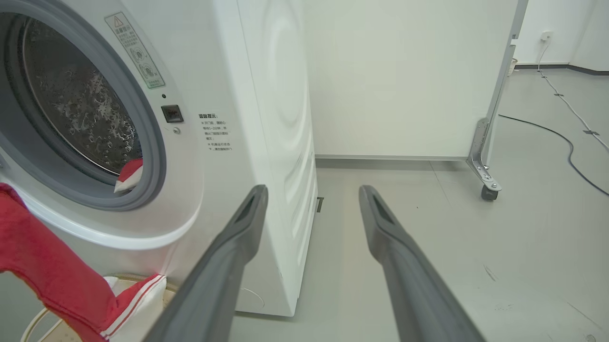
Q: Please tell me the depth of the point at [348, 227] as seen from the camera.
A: roughly 74.2 centimeters
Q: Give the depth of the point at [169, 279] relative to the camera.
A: roughly 47.2 centimeters
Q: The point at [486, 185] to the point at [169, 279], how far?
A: roughly 93.8 centimeters
